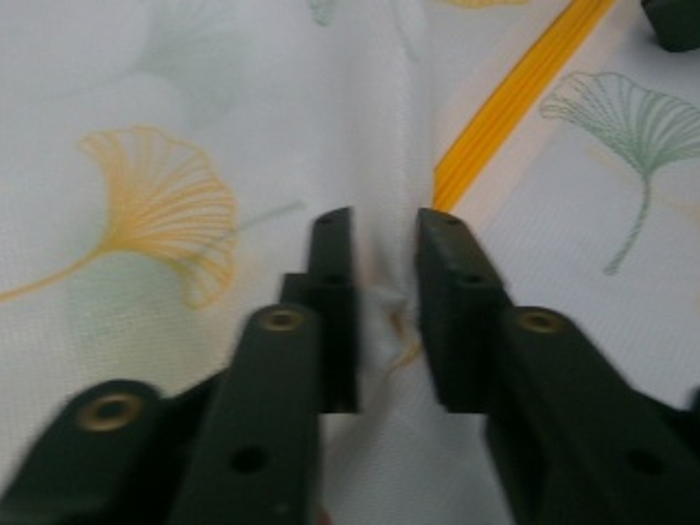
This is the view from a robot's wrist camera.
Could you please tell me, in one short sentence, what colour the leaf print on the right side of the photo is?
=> The leaf print on the right is a soft grey-green.
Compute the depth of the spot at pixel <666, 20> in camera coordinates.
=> approximately 12.6 centimeters
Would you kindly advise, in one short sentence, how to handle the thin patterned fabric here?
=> Please grip it gently and lift it slowly so that it doesn't snag or tear.
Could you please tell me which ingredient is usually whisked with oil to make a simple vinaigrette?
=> Vinegar
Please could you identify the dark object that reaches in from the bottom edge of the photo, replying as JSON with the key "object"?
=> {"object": "gripper jaws"}
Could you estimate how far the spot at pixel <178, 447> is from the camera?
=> approximately 6.2 centimeters
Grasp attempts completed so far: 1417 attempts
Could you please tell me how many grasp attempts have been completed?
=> 1417 attempts
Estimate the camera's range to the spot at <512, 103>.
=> approximately 12.7 centimeters
